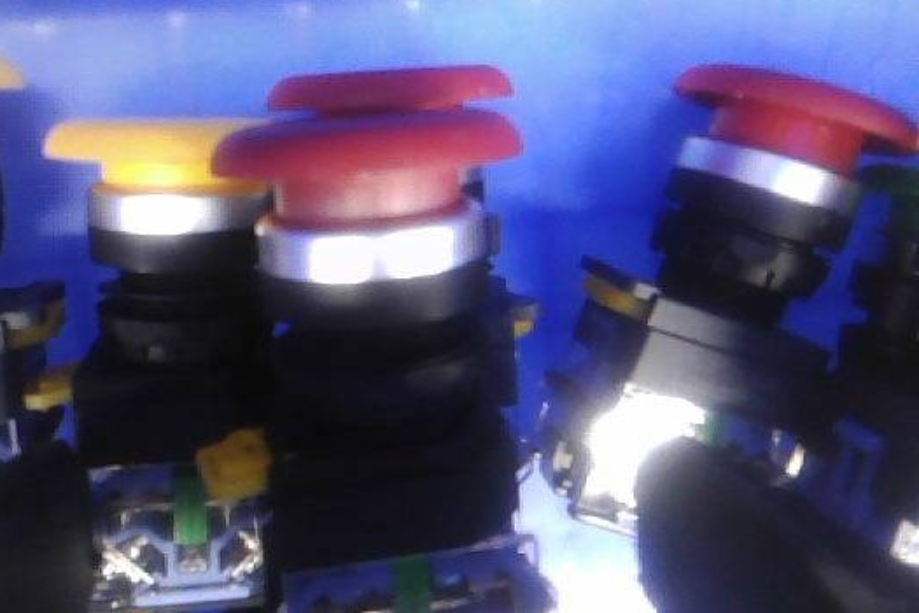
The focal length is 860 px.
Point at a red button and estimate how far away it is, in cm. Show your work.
Position in the image: (820, 123)
Opposite edges: (784, 155), (806, 78)
Size in pixels = sqrt((806 - 784)^2 + (155 - 78)^2) = 80 px
Real size: about 1.2 cm
Depth = focal length * real size / size in pixels = 860 * 1.2 / 80 = 12.9 cm
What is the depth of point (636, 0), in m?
0.159
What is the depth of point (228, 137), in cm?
10.3
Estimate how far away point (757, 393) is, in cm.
13.9
